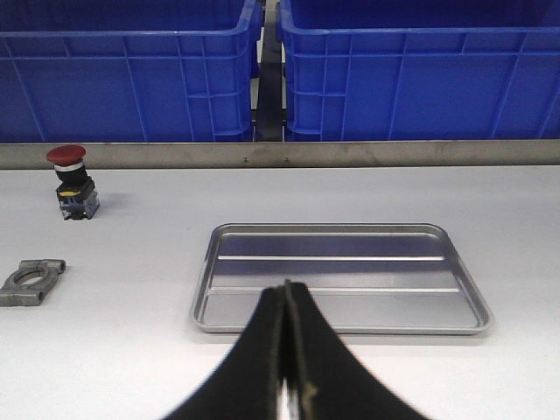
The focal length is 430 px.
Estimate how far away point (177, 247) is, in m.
0.44
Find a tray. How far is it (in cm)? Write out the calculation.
Location: (378, 279)
Edge pixels: (201, 277), (472, 279)
Apparent size = √((472 − 201)² + (279 − 277)²) = 271 px
Physical size ≈ 23.9 cm
Depth = focal length × physical size / apparent size = 430 × 23.9 / 271 = 37.9 cm
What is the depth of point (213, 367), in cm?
31.3
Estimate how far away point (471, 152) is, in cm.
58.5
